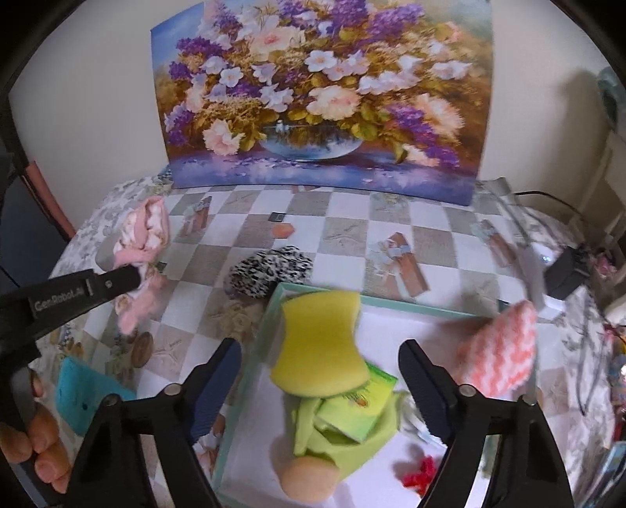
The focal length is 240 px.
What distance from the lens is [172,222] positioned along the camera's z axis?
0.38 m

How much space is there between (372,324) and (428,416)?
171mm

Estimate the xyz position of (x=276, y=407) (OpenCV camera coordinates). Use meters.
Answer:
(-0.039, 0.126, 0.202)

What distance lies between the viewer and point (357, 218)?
33.2 cm

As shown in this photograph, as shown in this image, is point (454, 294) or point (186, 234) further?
point (186, 234)

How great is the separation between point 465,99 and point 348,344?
14.43 inches

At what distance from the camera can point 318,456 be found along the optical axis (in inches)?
6.34

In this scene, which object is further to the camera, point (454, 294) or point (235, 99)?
point (235, 99)

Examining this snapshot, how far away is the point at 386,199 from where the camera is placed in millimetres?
357

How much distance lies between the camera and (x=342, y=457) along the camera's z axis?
161mm

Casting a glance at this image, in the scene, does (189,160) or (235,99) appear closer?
(235,99)

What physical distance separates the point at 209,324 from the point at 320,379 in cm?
15.9

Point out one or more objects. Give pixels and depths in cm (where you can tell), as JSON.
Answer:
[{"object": "pink zigzag cloth", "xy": [500, 351], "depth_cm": 14.8}, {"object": "yellow sponge", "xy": [321, 344], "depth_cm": 18.9}, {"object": "black box", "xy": [567, 269]}, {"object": "peach sponge", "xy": [310, 476], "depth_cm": 14.0}, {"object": "flower painting", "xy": [321, 97], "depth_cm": 28.4}, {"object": "green cloth", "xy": [355, 455], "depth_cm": 16.3}]

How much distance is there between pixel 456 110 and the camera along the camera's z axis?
244mm

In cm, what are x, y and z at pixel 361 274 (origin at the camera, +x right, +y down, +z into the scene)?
(5.1, -0.1, 27.9)

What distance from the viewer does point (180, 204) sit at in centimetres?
40.7

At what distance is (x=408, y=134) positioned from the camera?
29.4cm

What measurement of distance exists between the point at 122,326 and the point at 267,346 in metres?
0.14
